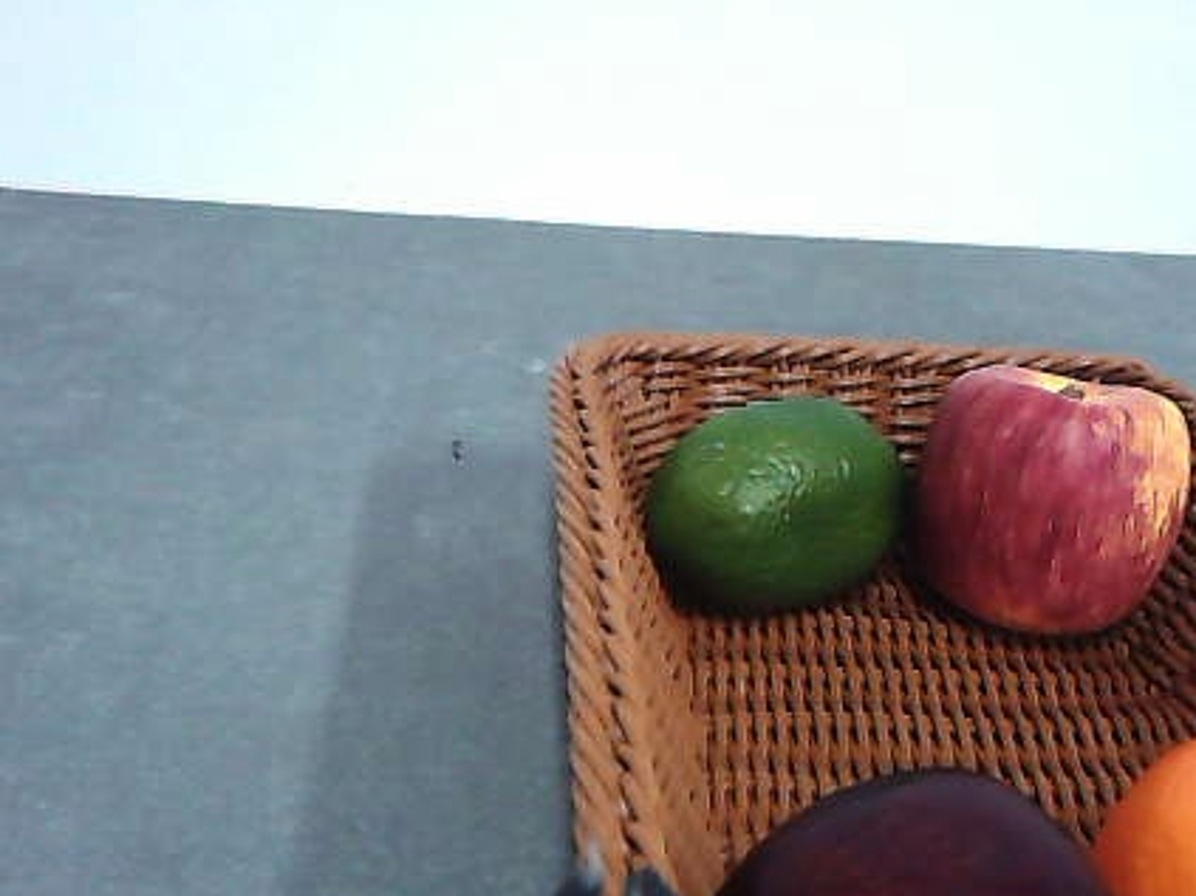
Looking from the camera, where would a wedge on the red-yellow apple near (1056, 479) stop it from drifting sideways into the green fruit near (773, 504), right or left?
=> left
Taking horizontal pixel position as a number rising toward the right, does the green fruit near (773, 504) score lower than the red-yellow apple near (1056, 479)?
=> yes
